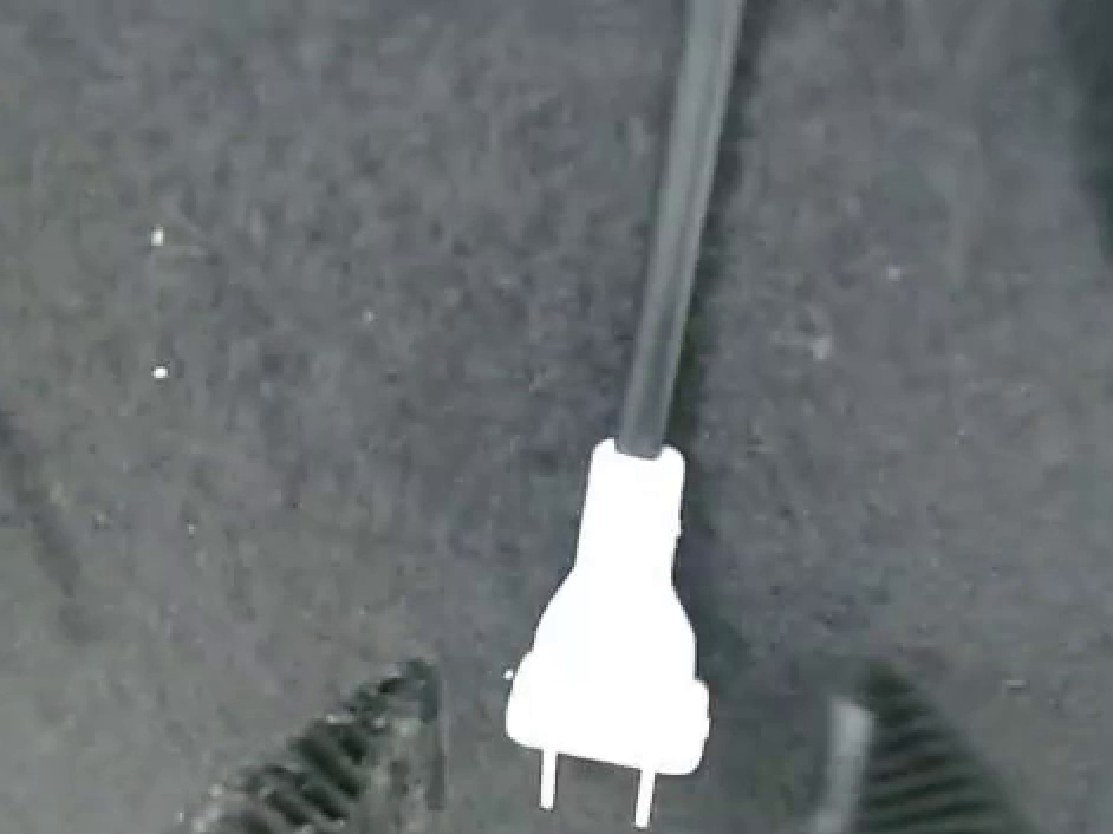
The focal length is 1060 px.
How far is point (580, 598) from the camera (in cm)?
11.8
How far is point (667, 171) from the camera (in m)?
0.097
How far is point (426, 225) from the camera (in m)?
0.106
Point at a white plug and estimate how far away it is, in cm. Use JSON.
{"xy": [606, 691], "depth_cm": 11.8}
